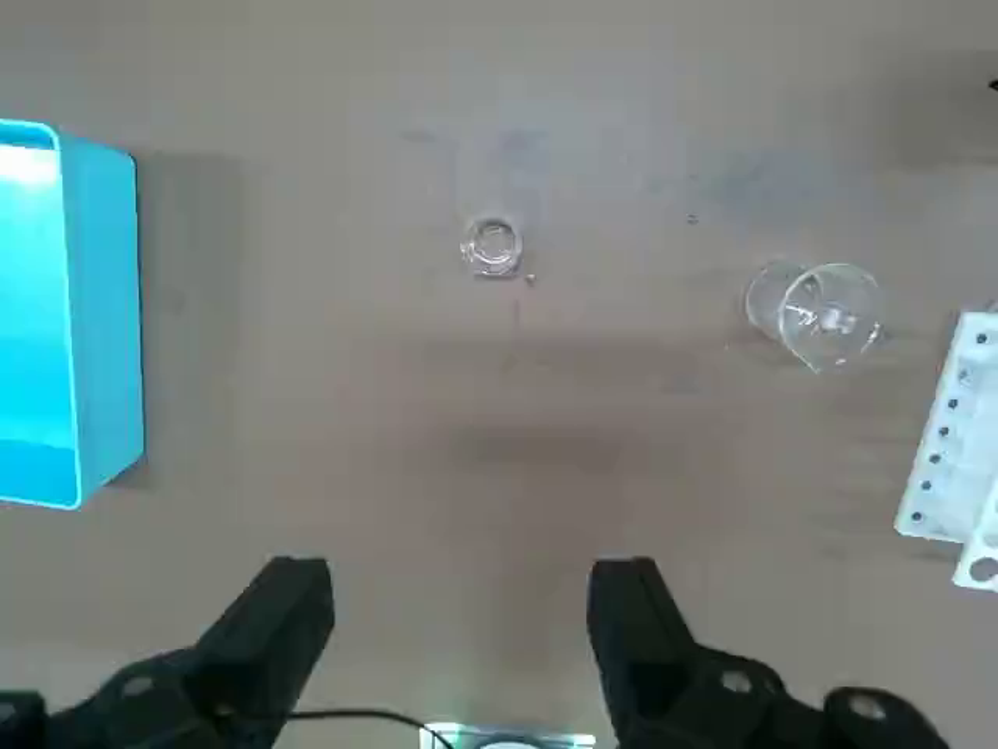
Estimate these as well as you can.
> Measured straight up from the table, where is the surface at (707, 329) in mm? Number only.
0
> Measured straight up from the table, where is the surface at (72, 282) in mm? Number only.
88
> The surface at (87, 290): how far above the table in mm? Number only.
70
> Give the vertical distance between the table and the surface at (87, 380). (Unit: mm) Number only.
77
